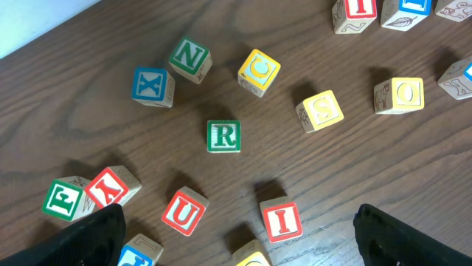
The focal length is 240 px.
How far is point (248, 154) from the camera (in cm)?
24.4
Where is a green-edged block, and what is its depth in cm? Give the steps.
Location: (223, 140)
Edges: (207, 136), (240, 136)
Size in pixels = 240 − 207 = 33 px
True size ≈ 3.0 cm
Distance = focal length × true size ÷ size in pixels = 240 × 3.0 ÷ 33 = 21.8 cm
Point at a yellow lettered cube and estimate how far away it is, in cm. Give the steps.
Location: (258, 72)
Edges: (244, 63), (271, 82)
Size in pixels = √((271 − 244)² + (82 − 63)²) = 33 px
True size ≈ 3.0 cm
Distance = focal length × true size ÷ size in pixels = 240 × 3.0 ÷ 33 = 21.8 cm
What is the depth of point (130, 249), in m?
0.21
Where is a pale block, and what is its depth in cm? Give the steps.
Location: (355, 12)
Edges: (332, 16), (376, 16)
Size in pixels = 376 − 332 = 44 px
True size ≈ 4.1 cm
Distance = focal length × true size ÷ size in pixels = 240 × 4.1 ÷ 44 = 22.4 cm
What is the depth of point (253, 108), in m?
0.25
